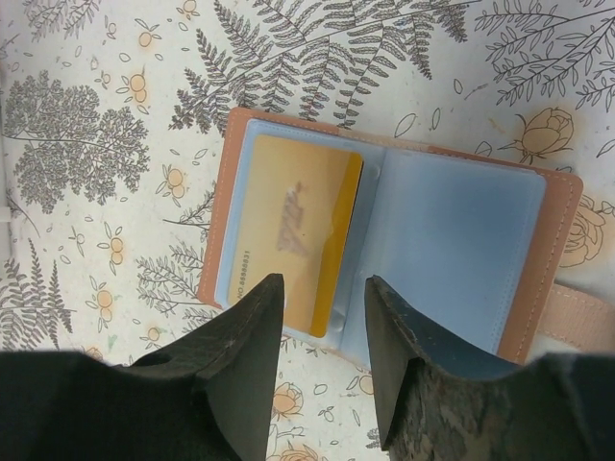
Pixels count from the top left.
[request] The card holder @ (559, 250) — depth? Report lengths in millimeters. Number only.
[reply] 150
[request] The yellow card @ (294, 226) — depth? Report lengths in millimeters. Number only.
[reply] 191
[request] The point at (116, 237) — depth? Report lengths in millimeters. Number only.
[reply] 256
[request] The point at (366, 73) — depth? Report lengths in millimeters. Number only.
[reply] 185
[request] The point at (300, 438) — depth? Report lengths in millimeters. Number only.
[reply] 212
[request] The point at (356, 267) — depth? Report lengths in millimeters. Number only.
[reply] 182
